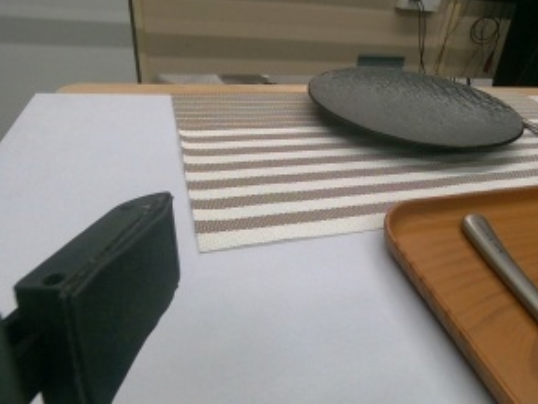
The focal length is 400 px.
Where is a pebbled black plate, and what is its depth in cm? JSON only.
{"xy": [417, 107], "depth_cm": 41.7}
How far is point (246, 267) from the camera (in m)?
0.20
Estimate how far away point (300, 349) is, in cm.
16.3
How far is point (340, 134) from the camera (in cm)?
35.5
